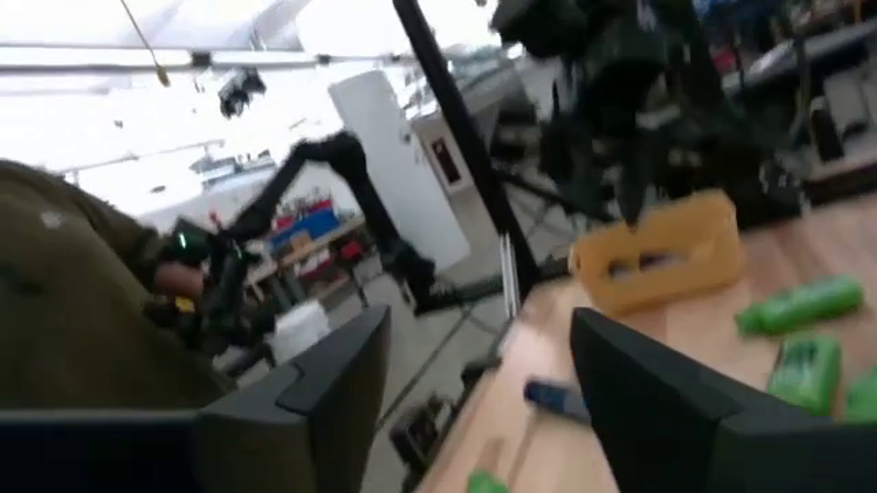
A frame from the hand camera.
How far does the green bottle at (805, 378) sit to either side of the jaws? About 25.2 cm to the right.
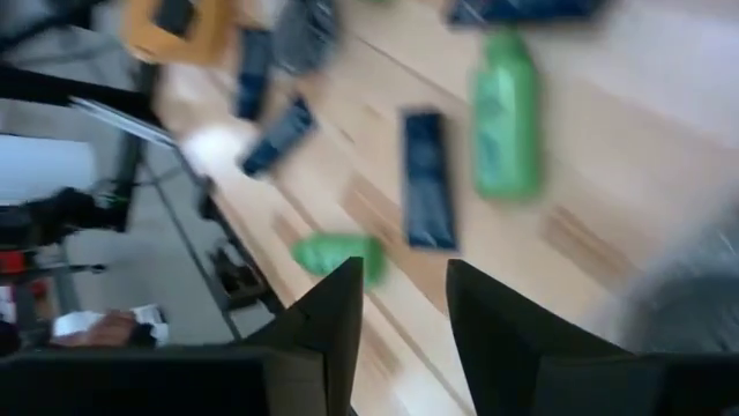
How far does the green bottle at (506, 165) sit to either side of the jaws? About 6.7 cm to the right.
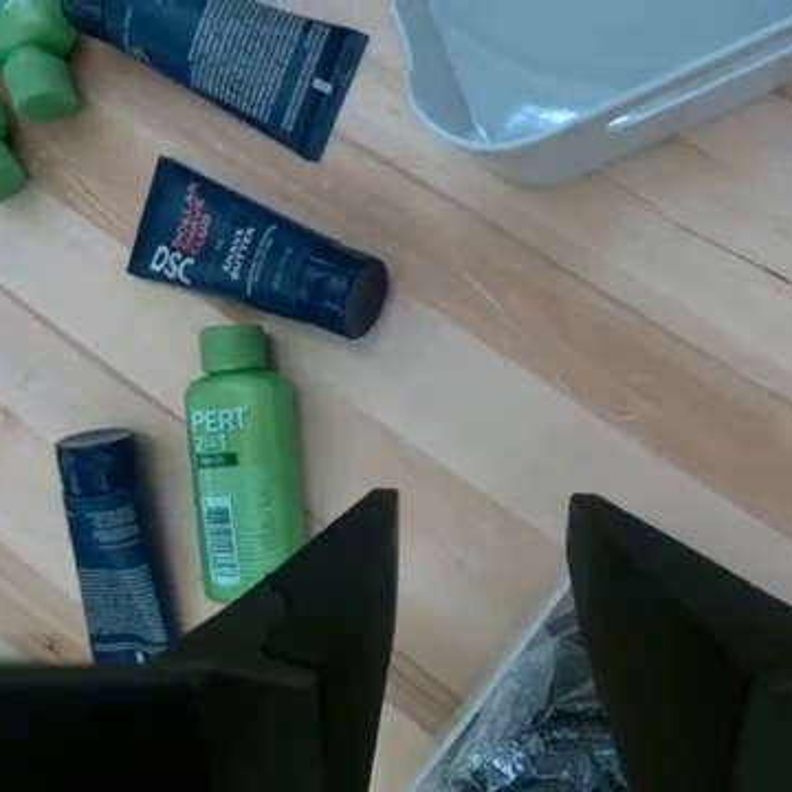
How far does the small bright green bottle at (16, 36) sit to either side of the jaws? About 15.7 cm to the left.
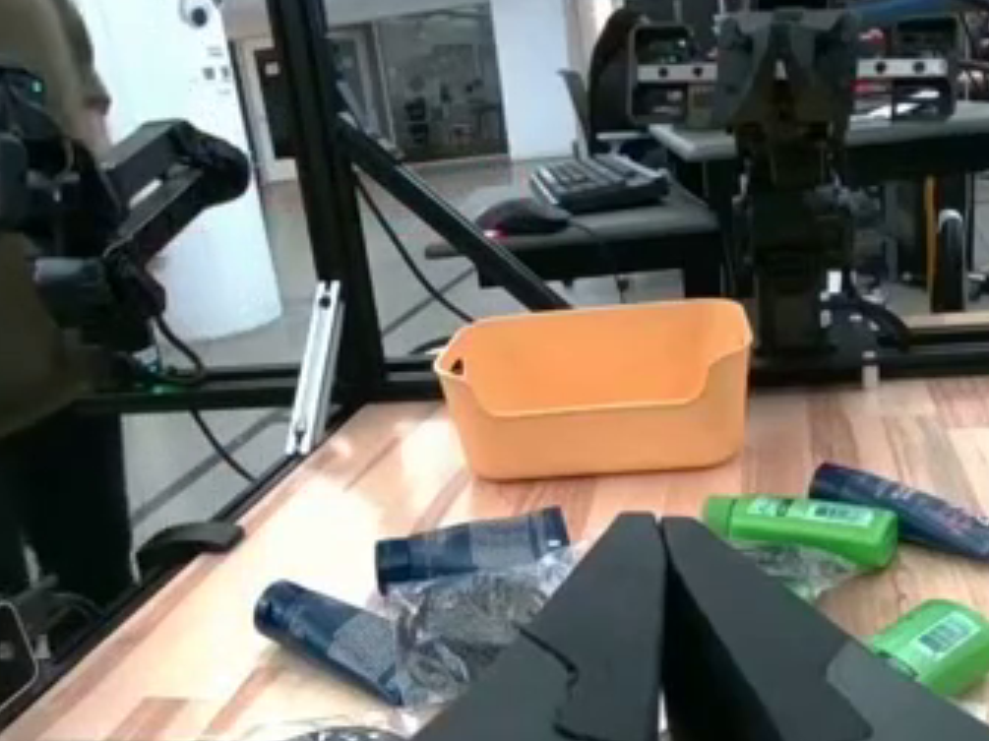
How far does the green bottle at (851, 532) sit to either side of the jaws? About 12.5 cm to the right.
